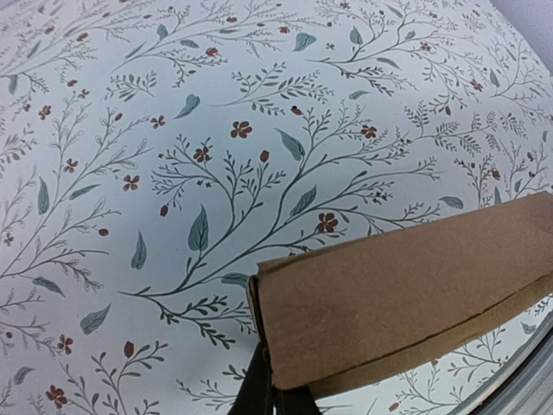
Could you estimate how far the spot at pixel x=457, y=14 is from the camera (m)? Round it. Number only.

0.32

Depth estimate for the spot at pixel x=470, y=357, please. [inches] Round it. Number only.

7

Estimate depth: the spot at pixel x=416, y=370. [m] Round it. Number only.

0.18

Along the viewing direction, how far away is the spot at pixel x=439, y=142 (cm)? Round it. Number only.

24

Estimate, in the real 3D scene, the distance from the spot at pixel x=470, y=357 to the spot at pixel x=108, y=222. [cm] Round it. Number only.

30

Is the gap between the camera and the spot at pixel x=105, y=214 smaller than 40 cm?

Yes.

